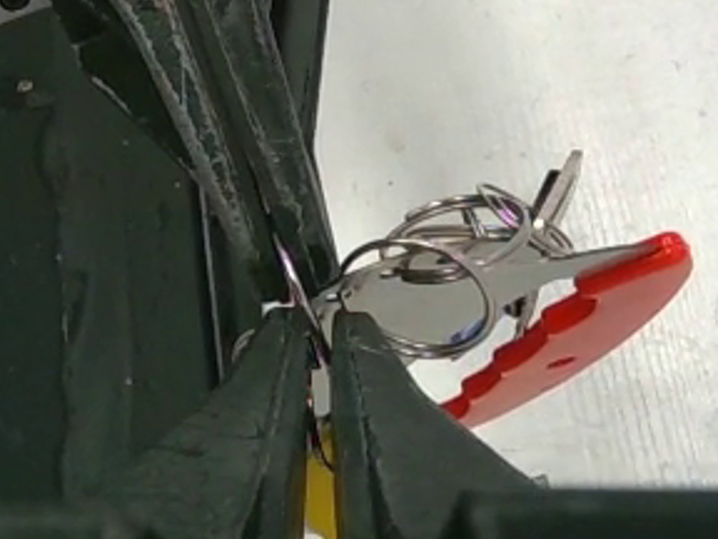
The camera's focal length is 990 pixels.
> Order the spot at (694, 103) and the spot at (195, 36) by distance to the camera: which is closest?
the spot at (195, 36)
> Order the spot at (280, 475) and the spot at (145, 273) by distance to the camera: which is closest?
the spot at (280, 475)
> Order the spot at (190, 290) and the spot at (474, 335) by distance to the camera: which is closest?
the spot at (474, 335)
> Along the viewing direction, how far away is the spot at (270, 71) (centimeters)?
about 13.3 cm
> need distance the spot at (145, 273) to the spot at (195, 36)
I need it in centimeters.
about 30.4 cm
